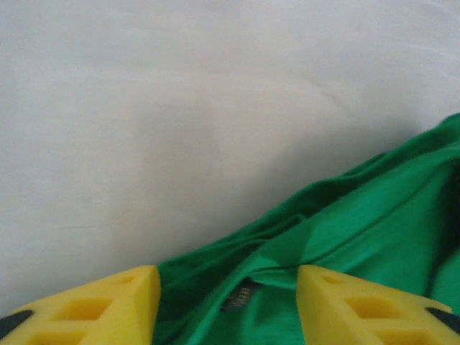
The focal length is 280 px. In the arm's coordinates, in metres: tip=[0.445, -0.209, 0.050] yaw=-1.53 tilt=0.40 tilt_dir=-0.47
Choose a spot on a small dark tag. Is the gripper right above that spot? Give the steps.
Small dark tag: pixel (238, 298)
Going straight down, the gripper lands at: (220, 263)
Offset right in the image ~ 0.006 m
Offset up in the image ~ -0.010 m
Image right, in the arm's axes = (cos(yaw), sin(yaw)) = (cos(-1.53), sin(-1.53)) = (0.041, -0.999)
Image up, in the arm's axes = (-sin(yaw), cos(yaw)) = (0.999, 0.041)
Move = offset right * image right + offset up * image up = 0.006 * (0.041, -0.999) + (-0.010) * (0.999, 0.041) = (-0.010, -0.006) m
New position = tip + move = (0.445, -0.209) + (-0.010, -0.006) = (0.435, -0.215) m
Distance to move = sqrt((-0.010)**2 + (-0.006)**2) = 0.012 m
Lined up (within 0.02 m)? 0.012 < 0.02, so yes
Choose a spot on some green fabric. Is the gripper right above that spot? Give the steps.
Green fabric: pixel (379, 223)
Going straight down, the gripper lands at: (220, 263)
Offset right in the image ~ 0.058 m
Offset up in the image ~ 0.016 m
Image right, in the arm's axes = (cos(yaw), sin(yaw)) = (cos(-1.53), sin(-1.53)) = (0.041, -0.999)
Image up, in the arm's axes = (-sin(yaw), cos(yaw)) = (0.999, 0.041)
Move = offset right * image right + offset up * image up = 0.058 * (0.041, -0.999) + 0.016 * (0.999, 0.041) = (0.018, -0.057) m
New position = tip + move = (0.445, -0.209) + (0.018, -0.057) = (0.463, -0.266) m
Distance to move = sqrt(0.018**2 + (-0.057)**2) = 0.060 m
Lined up (within 0.02 m)? 0.060 >= 0.02, so no
